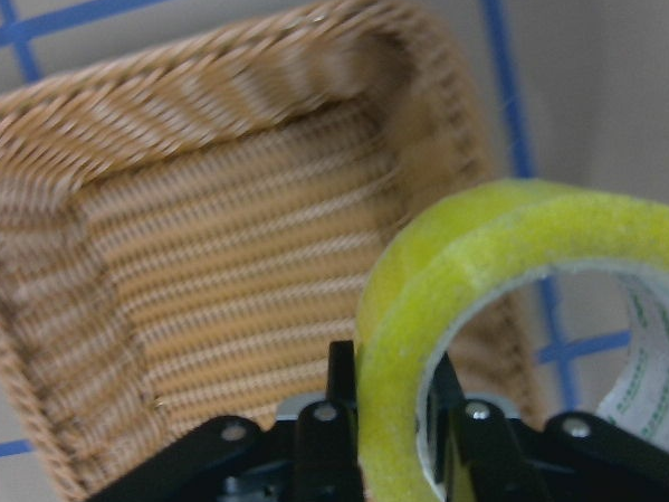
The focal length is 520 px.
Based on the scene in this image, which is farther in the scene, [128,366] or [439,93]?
[128,366]

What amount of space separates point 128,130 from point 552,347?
0.257m

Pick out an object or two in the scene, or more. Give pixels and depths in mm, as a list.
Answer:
- tape [475,257]: 118 mm

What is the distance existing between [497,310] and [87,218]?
0.232 m

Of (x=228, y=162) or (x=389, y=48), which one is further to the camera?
(x=228, y=162)

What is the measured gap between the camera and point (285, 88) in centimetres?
25.4

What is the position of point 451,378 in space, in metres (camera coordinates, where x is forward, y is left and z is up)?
(0.129, -0.029, -0.032)

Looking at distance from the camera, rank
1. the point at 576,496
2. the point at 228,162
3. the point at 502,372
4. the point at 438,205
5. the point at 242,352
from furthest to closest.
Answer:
the point at 242,352, the point at 228,162, the point at 502,372, the point at 438,205, the point at 576,496

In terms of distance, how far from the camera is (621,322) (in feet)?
0.945

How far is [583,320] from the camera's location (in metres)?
0.289

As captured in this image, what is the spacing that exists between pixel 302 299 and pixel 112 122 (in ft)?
0.444

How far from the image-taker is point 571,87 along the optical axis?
0.257 metres

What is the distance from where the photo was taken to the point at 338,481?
8.9 centimetres

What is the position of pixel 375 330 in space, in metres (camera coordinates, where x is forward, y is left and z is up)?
(0.127, -0.010, -0.019)

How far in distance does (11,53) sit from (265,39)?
164 millimetres

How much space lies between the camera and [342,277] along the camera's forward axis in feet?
0.972

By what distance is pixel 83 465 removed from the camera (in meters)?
0.285

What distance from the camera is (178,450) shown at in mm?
101
